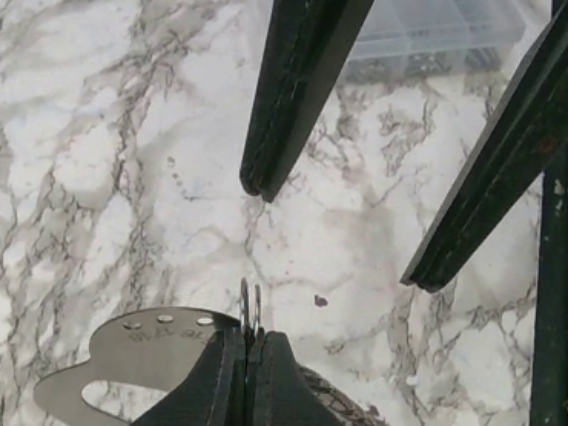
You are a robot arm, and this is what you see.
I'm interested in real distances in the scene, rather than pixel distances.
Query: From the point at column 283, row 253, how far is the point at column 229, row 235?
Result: 4.0 cm.
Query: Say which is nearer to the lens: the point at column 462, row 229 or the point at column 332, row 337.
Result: The point at column 462, row 229.
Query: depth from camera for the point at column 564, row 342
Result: 38.5 cm.
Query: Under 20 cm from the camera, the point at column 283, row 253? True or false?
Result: False.
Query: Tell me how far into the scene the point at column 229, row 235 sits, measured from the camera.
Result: 41.6 cm.
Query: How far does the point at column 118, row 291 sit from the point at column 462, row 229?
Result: 30.9 cm.
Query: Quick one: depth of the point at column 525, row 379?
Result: 36.5 cm.
